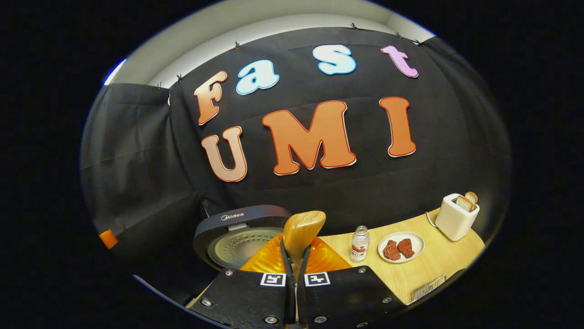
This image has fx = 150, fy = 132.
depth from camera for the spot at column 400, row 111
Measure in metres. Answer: 0.479 metres
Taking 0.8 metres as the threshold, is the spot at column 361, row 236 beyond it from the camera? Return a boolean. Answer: False
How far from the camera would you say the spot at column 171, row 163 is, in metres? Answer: 0.693 metres
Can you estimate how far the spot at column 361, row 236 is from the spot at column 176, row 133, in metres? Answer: 1.199 metres
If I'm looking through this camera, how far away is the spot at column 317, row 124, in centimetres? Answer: 57.2 centimetres
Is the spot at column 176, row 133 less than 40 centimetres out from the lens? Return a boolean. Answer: False
